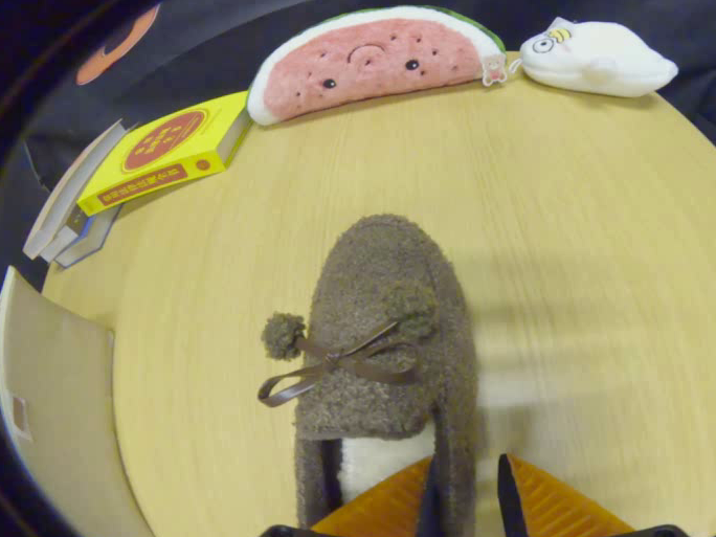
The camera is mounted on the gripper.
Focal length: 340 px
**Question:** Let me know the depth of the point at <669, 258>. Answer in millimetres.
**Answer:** 168 mm

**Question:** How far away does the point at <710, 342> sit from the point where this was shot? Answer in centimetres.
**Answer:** 12.4 cm

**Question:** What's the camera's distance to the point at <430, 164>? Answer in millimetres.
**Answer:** 275 mm

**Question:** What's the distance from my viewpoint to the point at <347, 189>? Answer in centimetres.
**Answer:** 28.2 cm

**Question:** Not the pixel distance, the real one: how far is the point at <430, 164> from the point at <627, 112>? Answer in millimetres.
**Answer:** 276 mm

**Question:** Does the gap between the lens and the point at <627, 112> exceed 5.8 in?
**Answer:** Yes

